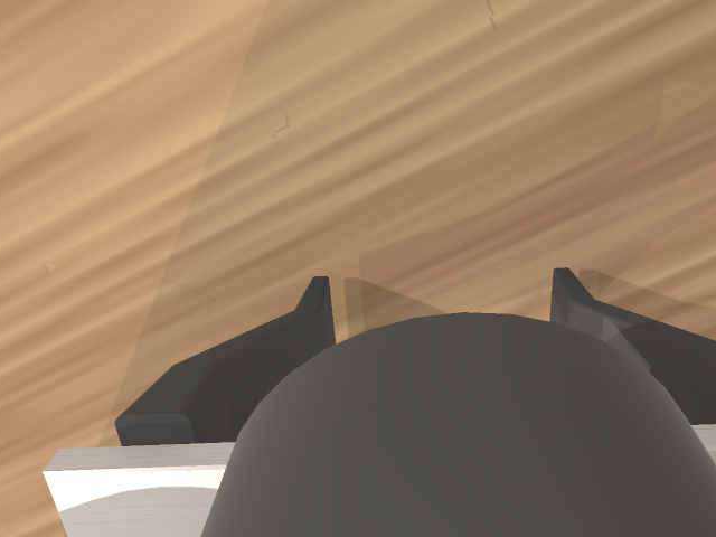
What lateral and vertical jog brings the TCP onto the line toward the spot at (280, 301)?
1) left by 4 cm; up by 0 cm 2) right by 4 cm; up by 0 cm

1)

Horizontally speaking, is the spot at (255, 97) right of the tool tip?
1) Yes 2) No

2)

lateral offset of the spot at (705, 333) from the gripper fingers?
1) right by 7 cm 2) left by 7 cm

1)

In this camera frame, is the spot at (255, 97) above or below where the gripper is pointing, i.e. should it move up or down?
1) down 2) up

2)

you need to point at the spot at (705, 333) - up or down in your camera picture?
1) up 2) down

2)

